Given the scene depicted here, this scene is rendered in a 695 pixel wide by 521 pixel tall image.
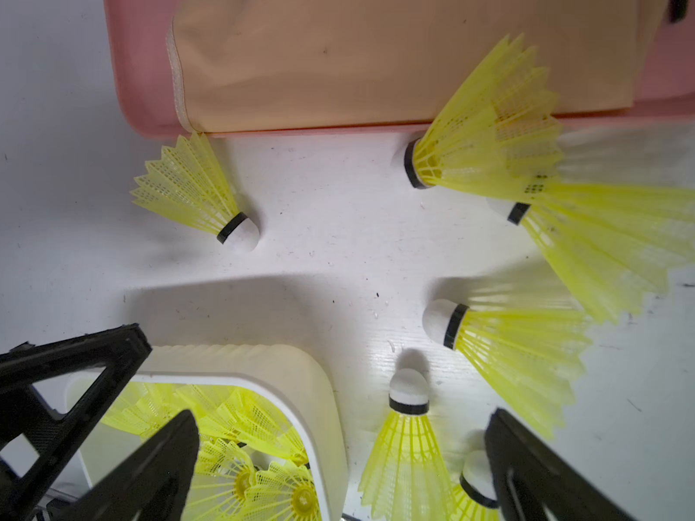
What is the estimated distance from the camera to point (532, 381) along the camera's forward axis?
154 millimetres

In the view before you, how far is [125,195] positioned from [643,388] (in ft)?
1.318

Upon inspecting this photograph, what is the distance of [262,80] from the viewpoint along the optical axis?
0.605ft

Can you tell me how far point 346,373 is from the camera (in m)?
0.229

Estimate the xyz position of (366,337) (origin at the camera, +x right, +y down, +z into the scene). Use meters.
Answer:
(0.014, 0.053, 0.218)

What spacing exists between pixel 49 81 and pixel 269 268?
266 millimetres

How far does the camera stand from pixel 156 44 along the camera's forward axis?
0.213 metres

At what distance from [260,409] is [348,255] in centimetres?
12.1

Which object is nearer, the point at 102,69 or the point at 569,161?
the point at 569,161

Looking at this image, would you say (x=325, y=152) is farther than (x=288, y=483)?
No

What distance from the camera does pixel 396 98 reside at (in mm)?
170

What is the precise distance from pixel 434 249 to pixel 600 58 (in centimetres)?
11.5

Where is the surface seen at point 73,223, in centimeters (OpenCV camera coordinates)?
(-27.9, -3.5, 28.6)

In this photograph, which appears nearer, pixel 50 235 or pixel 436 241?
pixel 436 241

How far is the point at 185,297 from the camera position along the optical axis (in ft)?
0.860

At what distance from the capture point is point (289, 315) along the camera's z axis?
233 mm

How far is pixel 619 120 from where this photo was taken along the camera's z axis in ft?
0.484
